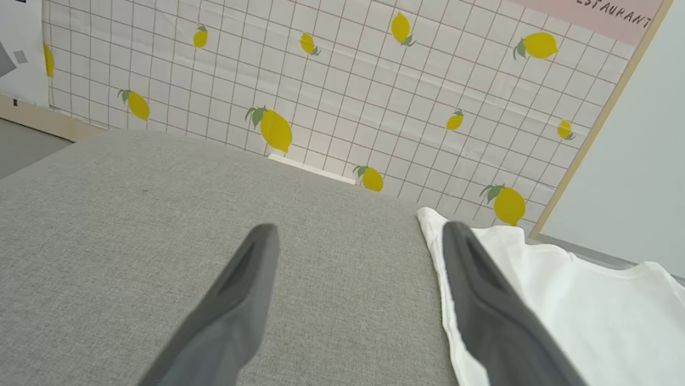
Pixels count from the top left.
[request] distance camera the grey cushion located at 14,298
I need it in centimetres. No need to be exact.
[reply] 24
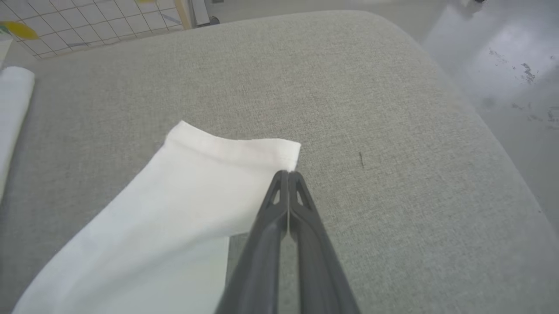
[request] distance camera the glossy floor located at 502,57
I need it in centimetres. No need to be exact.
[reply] 75
